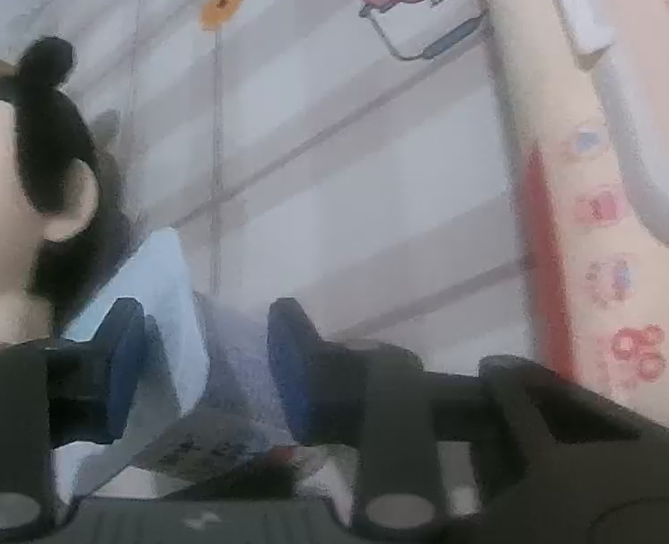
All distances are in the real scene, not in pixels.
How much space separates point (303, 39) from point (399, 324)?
0.455ft

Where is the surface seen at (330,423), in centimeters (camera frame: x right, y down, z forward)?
(0.0, 2.2, 9.8)

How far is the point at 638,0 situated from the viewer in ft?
0.39

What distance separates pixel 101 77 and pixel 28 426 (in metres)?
0.39

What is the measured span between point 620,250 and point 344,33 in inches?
6.97

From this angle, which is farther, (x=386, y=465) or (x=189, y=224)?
(x=189, y=224)

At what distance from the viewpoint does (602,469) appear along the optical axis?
0.224 ft

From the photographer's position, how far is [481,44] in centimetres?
21.3

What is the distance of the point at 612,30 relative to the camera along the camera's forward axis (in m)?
0.12

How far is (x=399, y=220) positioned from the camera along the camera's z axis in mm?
217

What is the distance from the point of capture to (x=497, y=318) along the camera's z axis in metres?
0.18

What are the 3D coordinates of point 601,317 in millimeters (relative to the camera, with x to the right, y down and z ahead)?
(49, 9, 115)

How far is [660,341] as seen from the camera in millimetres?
106

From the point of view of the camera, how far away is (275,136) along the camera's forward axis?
0.27 meters

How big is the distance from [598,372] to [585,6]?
0.250 ft

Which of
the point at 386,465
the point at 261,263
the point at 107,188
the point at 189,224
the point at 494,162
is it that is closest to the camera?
the point at 386,465

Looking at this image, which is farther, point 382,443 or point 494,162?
point 494,162

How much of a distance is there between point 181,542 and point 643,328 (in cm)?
8.5

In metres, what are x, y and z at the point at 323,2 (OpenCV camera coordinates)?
(-0.002, -0.115, 0.274)

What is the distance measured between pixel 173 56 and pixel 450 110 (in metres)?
0.20

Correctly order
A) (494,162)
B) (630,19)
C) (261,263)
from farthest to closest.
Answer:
(261,263)
(494,162)
(630,19)

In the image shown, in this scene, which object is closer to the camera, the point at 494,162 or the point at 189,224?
the point at 494,162

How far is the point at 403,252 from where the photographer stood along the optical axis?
212 mm
